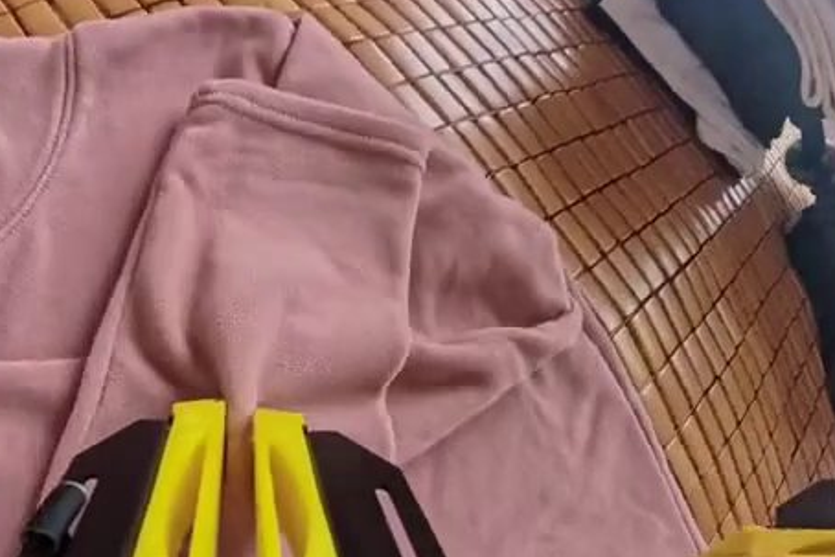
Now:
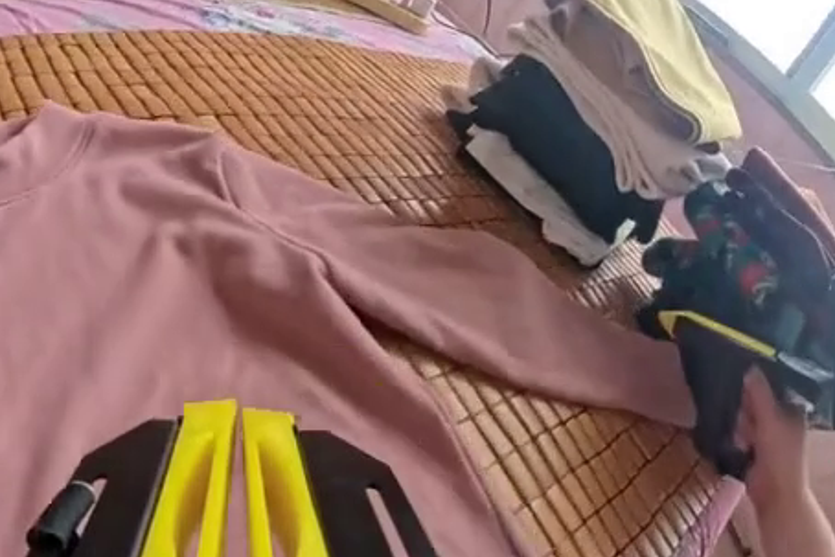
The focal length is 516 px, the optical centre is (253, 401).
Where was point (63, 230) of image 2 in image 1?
[96, 272]
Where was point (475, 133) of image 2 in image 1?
out of view
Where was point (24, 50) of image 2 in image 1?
out of view
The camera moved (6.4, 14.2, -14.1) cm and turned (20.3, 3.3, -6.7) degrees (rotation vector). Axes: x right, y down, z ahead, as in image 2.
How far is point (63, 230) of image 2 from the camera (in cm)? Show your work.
Same point in image 1: (96, 272)
Lens distortion: too large to triangulate
Depth ≈ 36.3 cm
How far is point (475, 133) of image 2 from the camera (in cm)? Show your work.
Same point in image 1: out of view, so can't triangulate
Depth ≈ 61.1 cm
